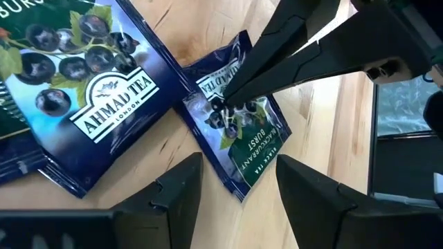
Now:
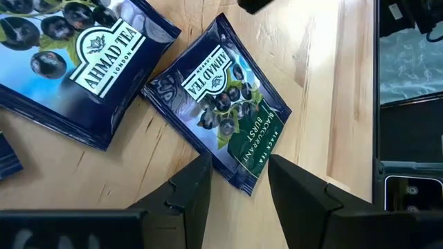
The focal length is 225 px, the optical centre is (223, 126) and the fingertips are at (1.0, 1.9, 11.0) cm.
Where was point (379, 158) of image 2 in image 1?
[373, 190]
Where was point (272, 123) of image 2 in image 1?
[273, 139]
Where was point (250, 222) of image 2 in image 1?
[241, 228]
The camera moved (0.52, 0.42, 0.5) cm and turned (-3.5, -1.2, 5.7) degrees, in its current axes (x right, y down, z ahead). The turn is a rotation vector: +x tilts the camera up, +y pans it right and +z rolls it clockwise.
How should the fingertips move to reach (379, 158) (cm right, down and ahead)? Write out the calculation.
Same point in image 1: (373, 190)
Lens distortion: small
Corrected for the turn = (373, 190) rotated by (3.5, 1.2, -5.7) degrees = (383, 161)
Parallax in x = 383 - 379 = 4 px, too small to triangulate
Estimated depth ≈ 25.2 cm
Right of the camera ≈ 17.8 cm
Down from the camera ≈ 3.6 cm
Offset = (right, down, depth) - fingertips = (17.8, 3.6, 25.2) - (1.0, 1.9, 11.0) = (16.8, 1.7, 14.2) cm
Between the fingers? no
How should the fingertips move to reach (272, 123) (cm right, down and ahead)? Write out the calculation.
Same point in image 1: (273, 139)
Lens distortion: small
Corrected for the turn = (273, 139) rotated by (3.5, 1.2, -5.7) degrees = (278, 120)
Parallax in x = 278 - 272 = 6 px, too small to triangulate
Estimated depth ≈ 14.1 cm
Right of the camera = (x - centre x) · depth / focal length = (272 - 223) · 14.1 / 225 = 3.1 cm
Down from the camera = (y - centre y) · depth / focal length = (123 - 126) · 14.1 / 225 = -0.2 cm
Offset = (right, down, depth) - fingertips = (3.1, -0.2, 14.1) - (1.0, 1.9, 11.0) = (2.1, -2.1, 3.1) cm
Between the fingers? no
